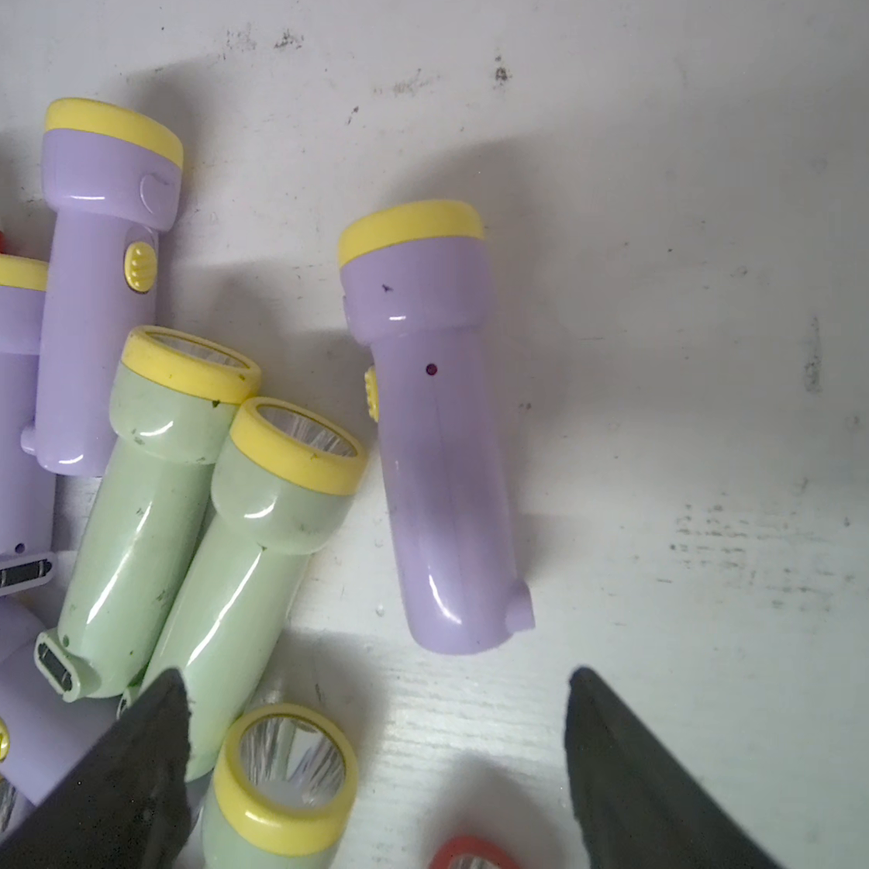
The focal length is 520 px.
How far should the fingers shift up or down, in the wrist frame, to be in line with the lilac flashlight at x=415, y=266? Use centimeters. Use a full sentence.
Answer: The gripper's vertical error to the lilac flashlight at x=415, y=266, expressed in its own frame, is 5.4 cm up.
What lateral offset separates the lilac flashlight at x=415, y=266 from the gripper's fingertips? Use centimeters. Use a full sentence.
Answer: The sideways correction needed to align the end effector with the lilac flashlight at x=415, y=266 is 0.9 cm right.
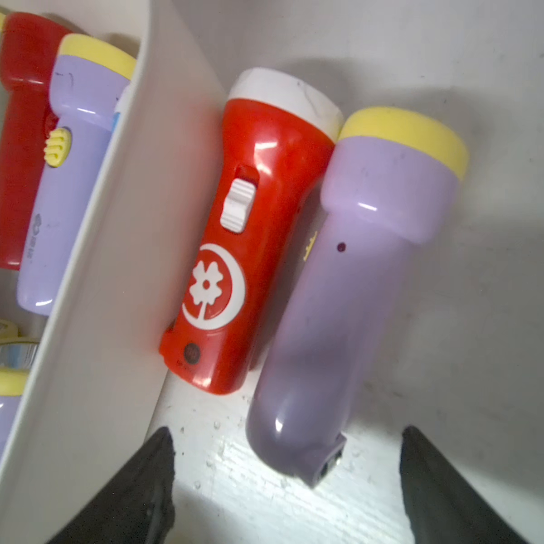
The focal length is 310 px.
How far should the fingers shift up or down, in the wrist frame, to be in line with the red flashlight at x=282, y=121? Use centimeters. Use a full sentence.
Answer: The gripper's vertical error to the red flashlight at x=282, y=121, expressed in its own frame, is 8.3 cm up.
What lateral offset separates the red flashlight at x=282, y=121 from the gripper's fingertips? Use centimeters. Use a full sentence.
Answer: The sideways correction needed to align the end effector with the red flashlight at x=282, y=121 is 0.3 cm left.
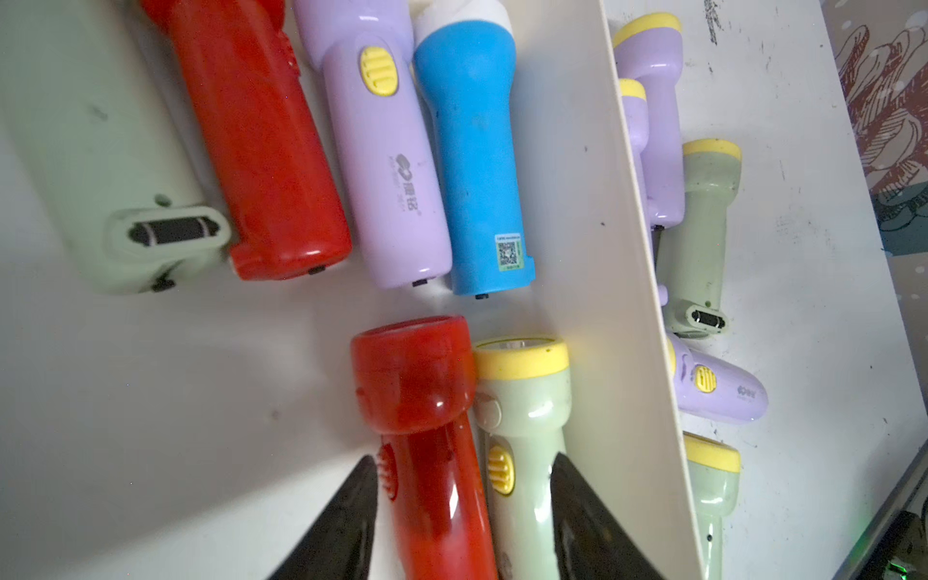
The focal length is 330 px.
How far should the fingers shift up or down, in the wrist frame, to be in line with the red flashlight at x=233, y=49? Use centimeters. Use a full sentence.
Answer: The gripper's vertical error to the red flashlight at x=233, y=49, expressed in its own frame, is 10.4 cm up.
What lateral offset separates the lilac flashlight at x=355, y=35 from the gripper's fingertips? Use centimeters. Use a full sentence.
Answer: The sideways correction needed to align the end effector with the lilac flashlight at x=355, y=35 is 3.8 cm left.
